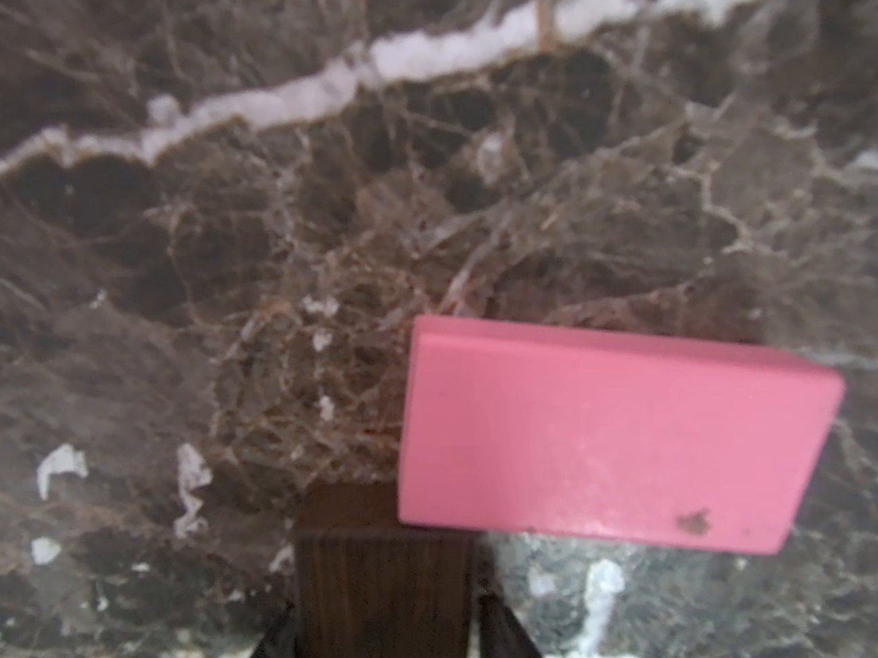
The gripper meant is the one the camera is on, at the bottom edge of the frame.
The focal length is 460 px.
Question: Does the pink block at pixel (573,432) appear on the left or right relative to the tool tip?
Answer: right

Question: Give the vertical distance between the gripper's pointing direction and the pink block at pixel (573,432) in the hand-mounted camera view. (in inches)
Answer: 2.0 up

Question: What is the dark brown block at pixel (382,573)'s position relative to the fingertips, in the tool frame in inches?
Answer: 0.1 left, 1.1 up and 0.4 back

